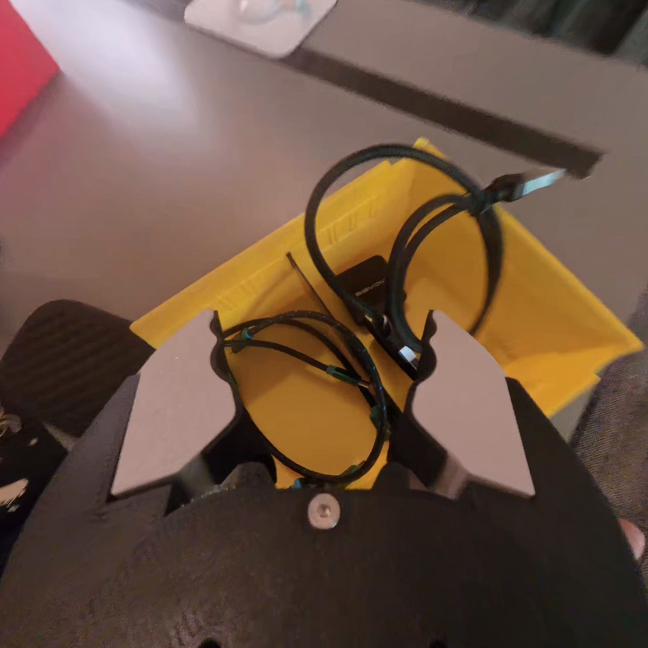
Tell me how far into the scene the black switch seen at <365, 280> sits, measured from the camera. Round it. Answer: about 11 in
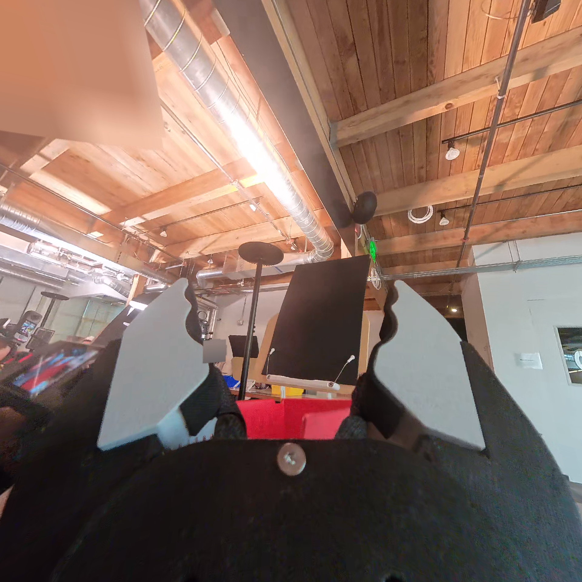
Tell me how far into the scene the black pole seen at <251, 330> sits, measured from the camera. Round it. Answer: about 77 in
